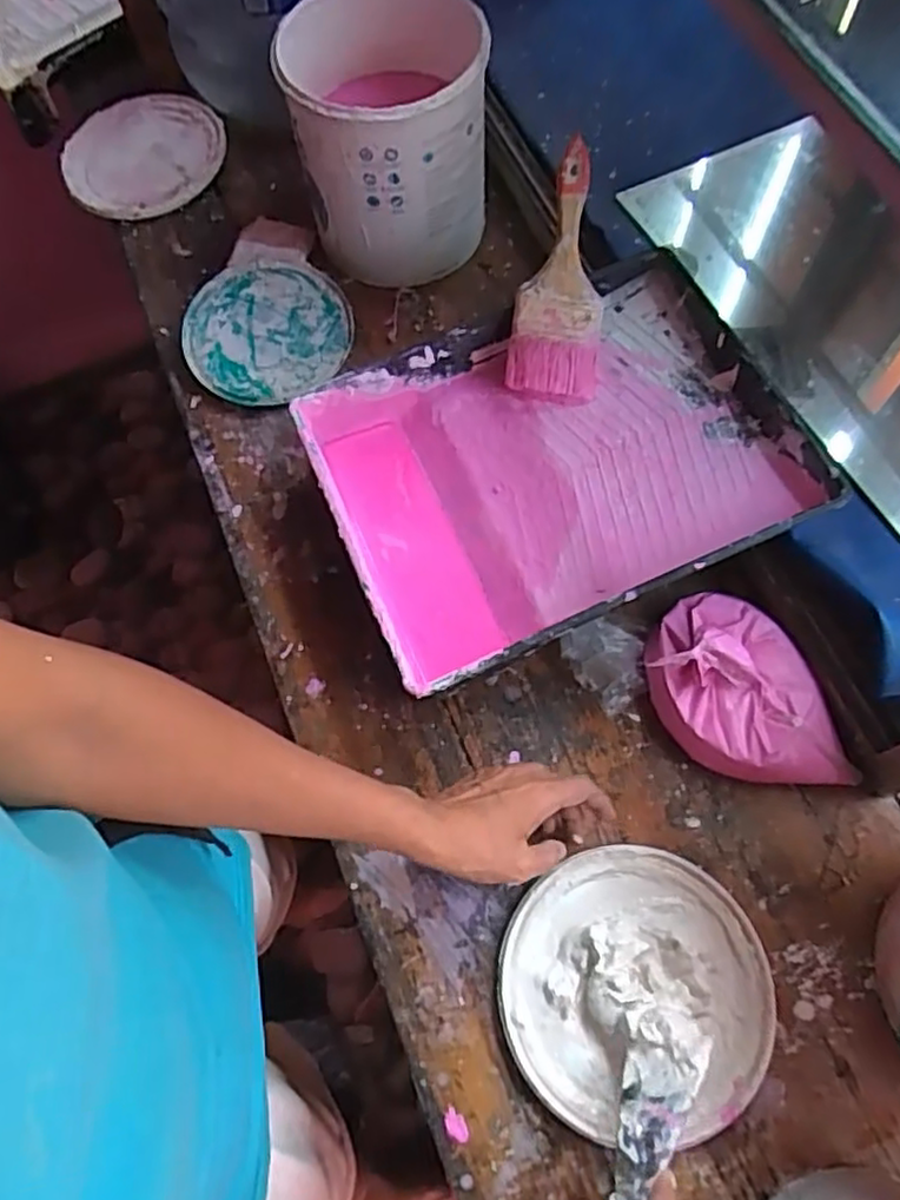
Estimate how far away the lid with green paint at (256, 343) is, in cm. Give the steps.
Endpoints: (181, 333), (353, 333)
Physical span ≈ 16.7 cm
Span in pixels = 353 − 181 = 172 px
Focal length ≈ 770 px
Distance = focal length × physical span ÷ span in pixels = 770 × 16.7 ÷ 172 = 74.8 cm
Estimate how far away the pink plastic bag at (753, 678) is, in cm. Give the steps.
Endpoints: (701, 593), (788, 785)
Physical span ≈ 15.6 cm
Span in pixels = √((788 − 701)² + (785 − 593)²) = 211 px
Distance = focal length × physical span ÷ span in pixels = 770 × 15.6 ÷ 211 = 56.9 cm
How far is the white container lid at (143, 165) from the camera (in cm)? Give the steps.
Endpoints: (59, 157), (225, 157)
Physical span ≈ 18.3 cm
Span in pixels = 225 − 59 = 166 px
Distance = focal length × physical span ÷ span in pixels = 770 × 18.3 ÷ 166 = 84.9 cm
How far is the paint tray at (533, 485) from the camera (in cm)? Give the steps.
Endpoints: (347, 555), (757, 373)
Physical span ≈ 37.0 cm
Span in pixels = √((757 − 347)² + (555 − 373)²) = 449 px
Distance = focal length × physical span ÷ span in pixels = 770 × 37.0 ÷ 449 = 63.5 cm
